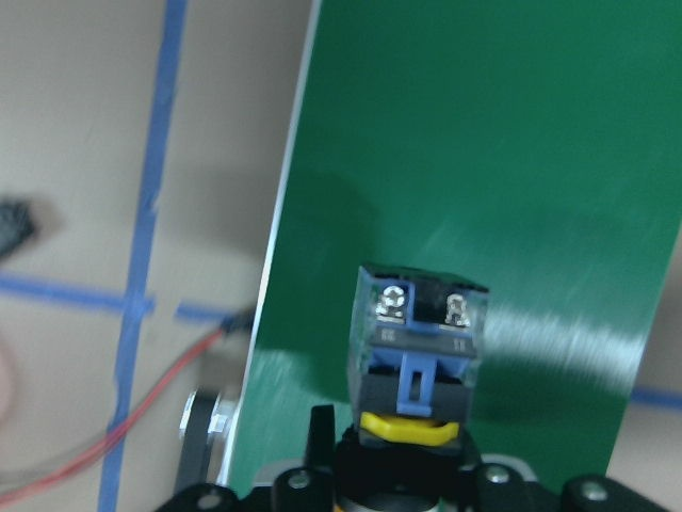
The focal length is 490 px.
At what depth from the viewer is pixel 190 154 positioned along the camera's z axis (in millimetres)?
248

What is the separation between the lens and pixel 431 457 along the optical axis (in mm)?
117

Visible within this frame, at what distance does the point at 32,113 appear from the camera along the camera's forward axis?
241mm

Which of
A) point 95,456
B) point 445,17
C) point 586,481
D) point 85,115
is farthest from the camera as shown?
point 95,456

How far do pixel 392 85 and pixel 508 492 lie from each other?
0.435 ft

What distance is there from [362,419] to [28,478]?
0.25 meters

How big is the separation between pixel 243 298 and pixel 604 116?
0.18 metres

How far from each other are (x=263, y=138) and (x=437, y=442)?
0.18 m

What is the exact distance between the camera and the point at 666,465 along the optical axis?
0.28 meters

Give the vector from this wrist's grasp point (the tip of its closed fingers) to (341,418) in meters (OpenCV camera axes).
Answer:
(-0.013, 0.003, 0.025)

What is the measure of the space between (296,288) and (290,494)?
0.09m

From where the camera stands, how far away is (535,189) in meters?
0.18

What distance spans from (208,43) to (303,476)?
20.7 centimetres

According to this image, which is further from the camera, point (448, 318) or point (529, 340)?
point (529, 340)

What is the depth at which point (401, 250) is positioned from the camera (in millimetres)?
183

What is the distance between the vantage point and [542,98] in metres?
0.18

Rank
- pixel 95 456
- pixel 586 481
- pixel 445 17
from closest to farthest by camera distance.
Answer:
pixel 586 481
pixel 445 17
pixel 95 456

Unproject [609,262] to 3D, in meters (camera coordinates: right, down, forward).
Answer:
(0.101, 0.003, 0.188)

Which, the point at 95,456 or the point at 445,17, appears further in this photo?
the point at 95,456

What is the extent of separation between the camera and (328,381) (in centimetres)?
18.8

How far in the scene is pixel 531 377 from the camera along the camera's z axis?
0.19 meters

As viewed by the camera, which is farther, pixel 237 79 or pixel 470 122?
pixel 237 79

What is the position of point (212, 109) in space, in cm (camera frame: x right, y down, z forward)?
(-6.6, -7.2, 24.5)

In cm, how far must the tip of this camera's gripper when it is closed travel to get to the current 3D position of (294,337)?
4.8

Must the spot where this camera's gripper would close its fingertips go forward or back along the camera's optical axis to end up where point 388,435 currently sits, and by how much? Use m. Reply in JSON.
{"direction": "back", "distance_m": 0.052}

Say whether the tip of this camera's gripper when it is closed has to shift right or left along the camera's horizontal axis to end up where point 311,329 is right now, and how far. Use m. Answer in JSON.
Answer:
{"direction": "left", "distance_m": 0.025}

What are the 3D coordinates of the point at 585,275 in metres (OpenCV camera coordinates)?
(0.092, 0.008, 0.189)
